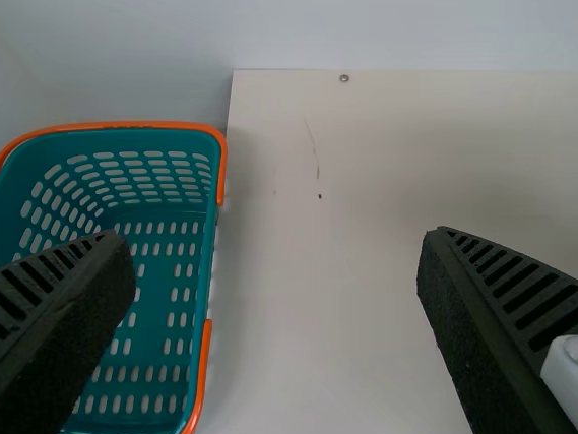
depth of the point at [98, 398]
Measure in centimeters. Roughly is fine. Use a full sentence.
Seen from the camera, the point at [98, 398] lies at a depth of 47 cm.
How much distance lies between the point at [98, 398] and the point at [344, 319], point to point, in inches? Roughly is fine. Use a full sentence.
The segment joining the point at [98, 398] and the point at [344, 319] has a length of 12 in.
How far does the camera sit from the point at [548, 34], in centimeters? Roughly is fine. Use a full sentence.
The point at [548, 34] lies at roughly 53 cm from the camera.
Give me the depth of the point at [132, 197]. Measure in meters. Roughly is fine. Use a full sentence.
Along the camera's viewing axis, the point at [132, 197] is 0.59 m out.
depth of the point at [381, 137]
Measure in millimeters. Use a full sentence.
Relative to the camera, the point at [381, 137] sits at a depth of 538 mm.
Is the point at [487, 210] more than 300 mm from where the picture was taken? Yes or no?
yes
